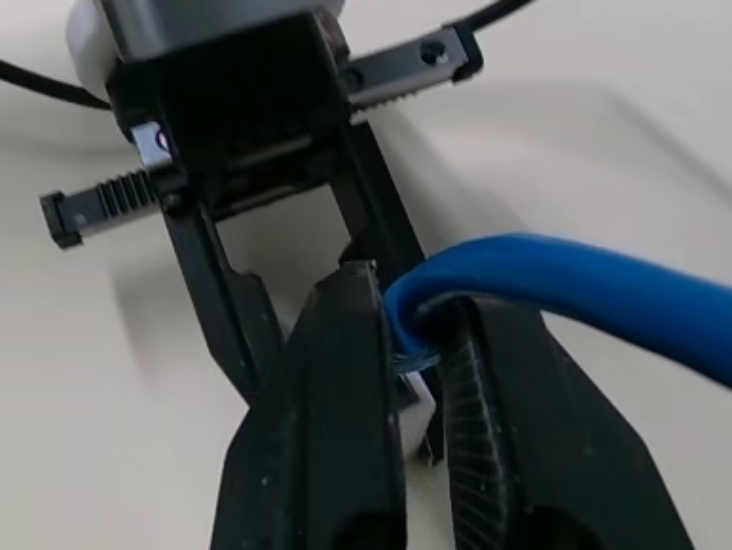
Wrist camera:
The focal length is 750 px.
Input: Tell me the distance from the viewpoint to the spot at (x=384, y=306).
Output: 83 millimetres
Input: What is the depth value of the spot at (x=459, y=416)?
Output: 77 millimetres
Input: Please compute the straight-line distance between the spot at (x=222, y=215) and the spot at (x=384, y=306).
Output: 93 millimetres
